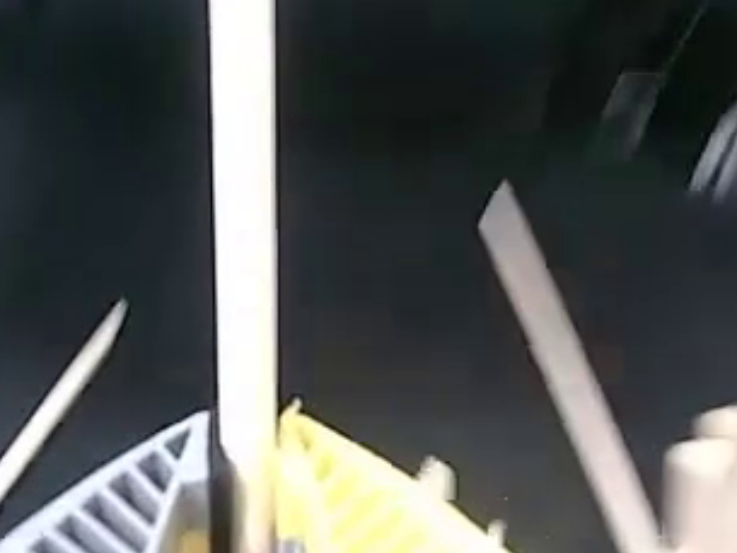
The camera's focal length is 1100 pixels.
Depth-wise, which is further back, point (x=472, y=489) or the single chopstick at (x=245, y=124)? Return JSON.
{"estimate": "point (x=472, y=489)"}
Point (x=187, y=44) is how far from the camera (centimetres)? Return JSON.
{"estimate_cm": 47}
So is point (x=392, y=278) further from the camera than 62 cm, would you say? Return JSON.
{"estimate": false}
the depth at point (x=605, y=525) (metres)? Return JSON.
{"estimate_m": 0.37}
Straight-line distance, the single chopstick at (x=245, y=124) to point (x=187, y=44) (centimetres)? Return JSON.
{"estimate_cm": 36}
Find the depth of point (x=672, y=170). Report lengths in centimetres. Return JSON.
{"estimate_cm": 46}
